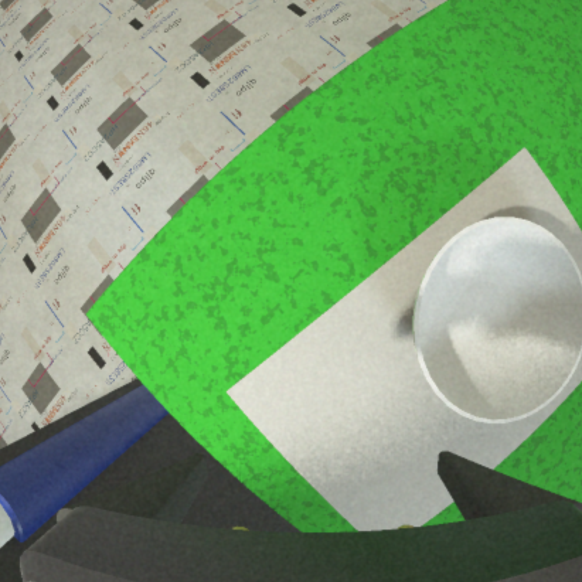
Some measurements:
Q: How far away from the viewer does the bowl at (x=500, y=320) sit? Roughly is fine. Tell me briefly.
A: Roughly 288 millimetres.
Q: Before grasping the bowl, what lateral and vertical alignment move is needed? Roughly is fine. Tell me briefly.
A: I'd say 147 millimetres to the right and 44 millimetres up.
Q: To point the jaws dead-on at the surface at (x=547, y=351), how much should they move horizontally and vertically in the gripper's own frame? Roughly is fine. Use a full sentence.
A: The offset is 186 millimetres to the right and 19 millimetres up.
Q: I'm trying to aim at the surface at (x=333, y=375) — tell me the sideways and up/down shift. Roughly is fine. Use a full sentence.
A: 9 millimetres to the right and 3 millimetres up should do it.
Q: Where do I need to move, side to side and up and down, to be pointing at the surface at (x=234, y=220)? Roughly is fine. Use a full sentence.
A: The move is 67 millimetres to the left and 123 millimetres up.
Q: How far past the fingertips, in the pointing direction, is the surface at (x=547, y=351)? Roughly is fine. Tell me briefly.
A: 138 millimetres.
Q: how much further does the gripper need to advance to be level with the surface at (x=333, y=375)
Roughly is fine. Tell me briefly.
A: Roughly 154 millimetres ahead of the tips.
